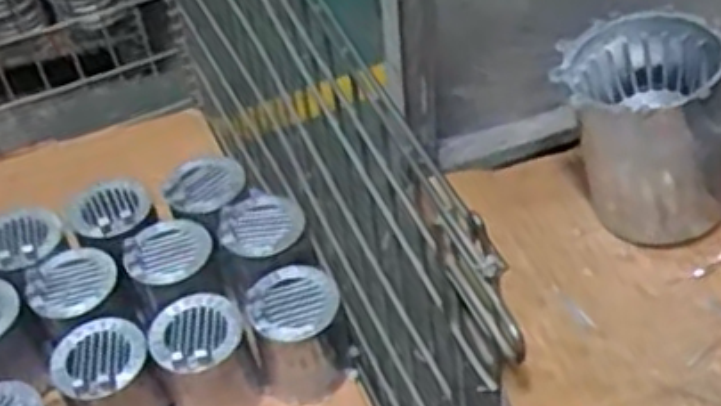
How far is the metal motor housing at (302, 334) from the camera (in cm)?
101.2
